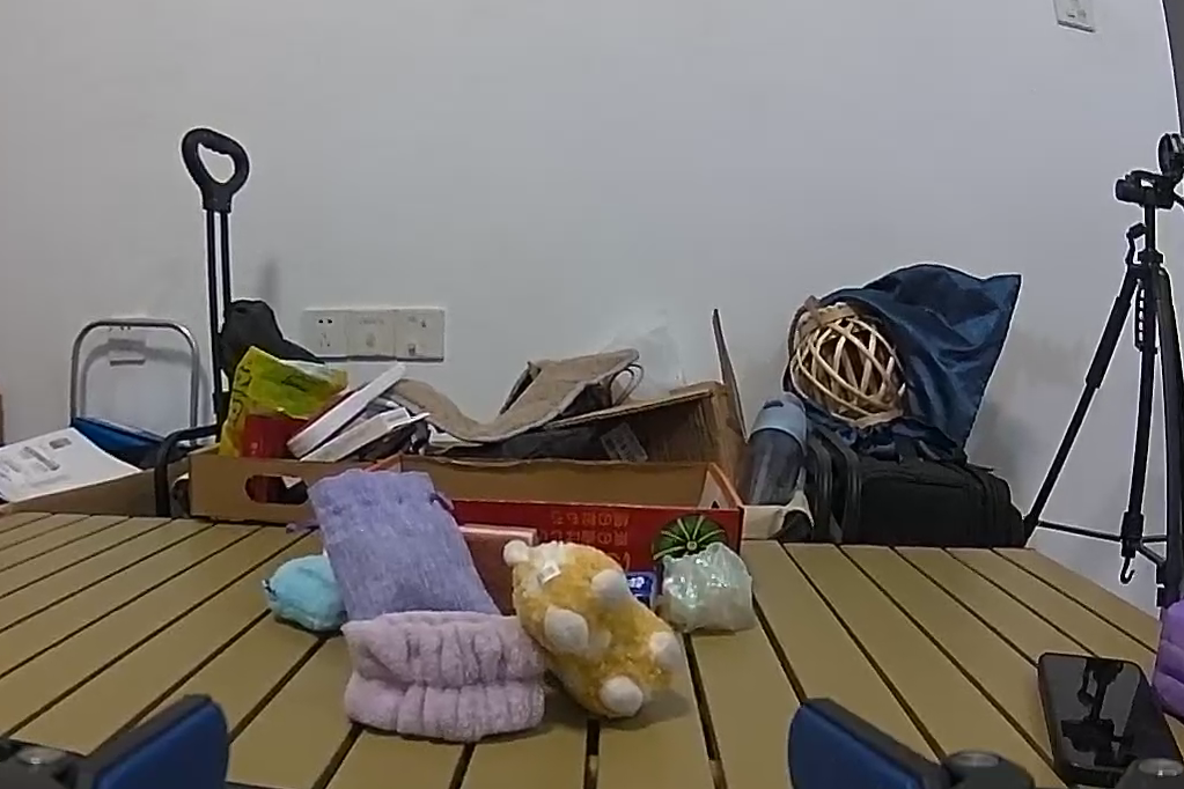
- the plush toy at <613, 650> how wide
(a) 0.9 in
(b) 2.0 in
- b
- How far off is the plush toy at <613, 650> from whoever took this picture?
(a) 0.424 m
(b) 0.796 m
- a
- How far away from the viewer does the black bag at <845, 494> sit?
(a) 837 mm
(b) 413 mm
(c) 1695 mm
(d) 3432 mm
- a
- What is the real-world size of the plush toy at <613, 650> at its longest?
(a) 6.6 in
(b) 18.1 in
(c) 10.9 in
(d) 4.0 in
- d
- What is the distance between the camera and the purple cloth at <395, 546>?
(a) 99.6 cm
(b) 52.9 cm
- b
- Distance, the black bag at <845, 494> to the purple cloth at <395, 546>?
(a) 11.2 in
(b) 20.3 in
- b
